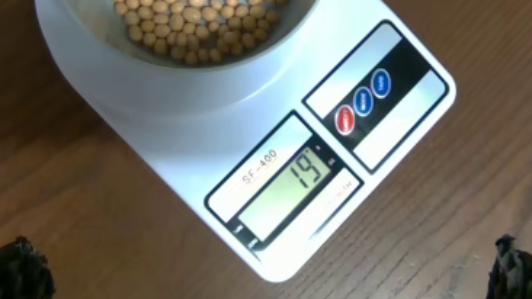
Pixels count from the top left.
**The display, left or right of the fingertips, and how much (cm)? Answer in a sentence.**
The left-right offset of the display with respect to the end effector is 1.8cm right.

**fingers to the white scale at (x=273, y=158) how far
Report lengths in cm. Answer in a sentence.**
Right now, the white scale is 15.2cm from the gripper tips.

**How far is the display from me, looking through this camera (cm)? Answer in a sentence.**
The depth of the display is 24.9cm.

